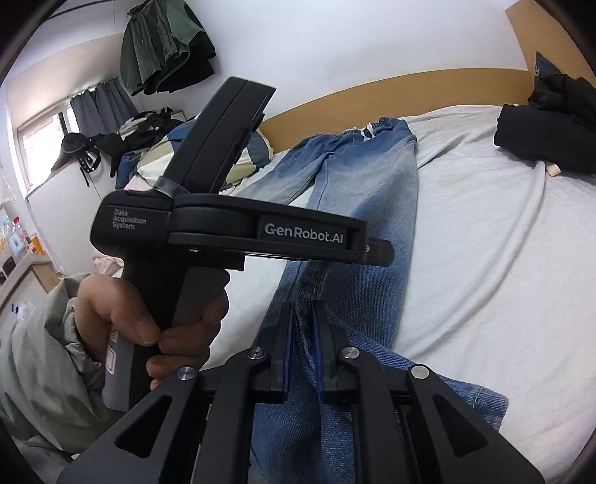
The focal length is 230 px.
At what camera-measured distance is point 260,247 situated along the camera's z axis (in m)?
0.08

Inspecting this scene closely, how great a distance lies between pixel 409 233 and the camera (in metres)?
0.22

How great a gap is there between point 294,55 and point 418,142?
0.84 metres

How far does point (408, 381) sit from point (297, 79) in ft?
4.12

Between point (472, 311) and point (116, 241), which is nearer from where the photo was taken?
point (116, 241)

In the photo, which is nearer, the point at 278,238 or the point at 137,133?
the point at 278,238

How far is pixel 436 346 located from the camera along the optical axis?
4.68 inches

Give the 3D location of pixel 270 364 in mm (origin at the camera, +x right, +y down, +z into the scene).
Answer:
(-11, 44, 79)

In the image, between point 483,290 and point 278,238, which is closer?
point 278,238

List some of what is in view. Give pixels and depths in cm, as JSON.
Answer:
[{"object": "patterned quilt", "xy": [242, 167], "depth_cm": 94.6}]

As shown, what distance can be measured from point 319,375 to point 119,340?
0.10 metres

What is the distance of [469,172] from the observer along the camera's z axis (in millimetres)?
277

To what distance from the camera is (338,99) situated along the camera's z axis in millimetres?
912

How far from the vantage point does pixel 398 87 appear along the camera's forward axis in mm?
753

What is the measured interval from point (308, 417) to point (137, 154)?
3.838 feet

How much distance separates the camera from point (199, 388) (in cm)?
6.3

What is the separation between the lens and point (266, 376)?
0.07 m

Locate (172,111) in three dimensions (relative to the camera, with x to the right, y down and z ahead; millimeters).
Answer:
(-937, -1023, 1266)
